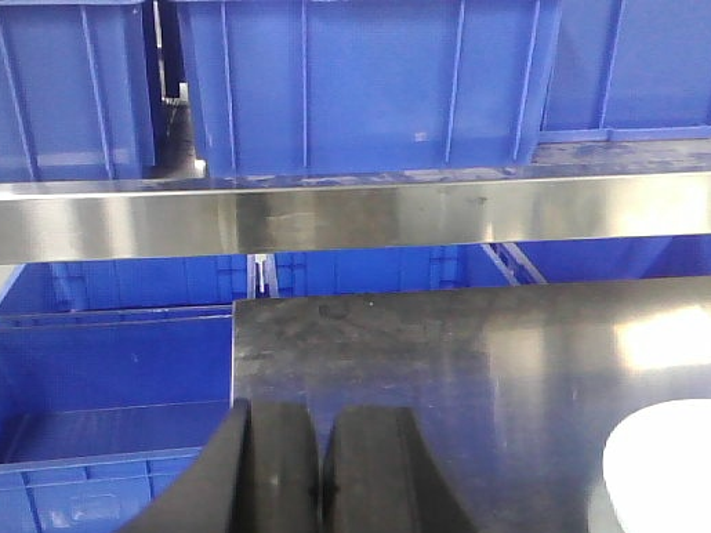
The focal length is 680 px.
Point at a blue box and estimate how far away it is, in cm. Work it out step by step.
Position in the image: (305, 86)
Edges: (189, 88), (546, 88)
Span in the image = 546 - 189 = 357 px
True span ~ 31.9 cm
Distance from the camera = focal length * true span / span in the image = 680 * 31.9 / 357 = 60.8 cm
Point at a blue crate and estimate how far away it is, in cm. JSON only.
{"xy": [57, 428], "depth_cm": 114.0}
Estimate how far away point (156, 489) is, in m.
0.828
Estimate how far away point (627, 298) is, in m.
0.605
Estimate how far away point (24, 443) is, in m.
1.106
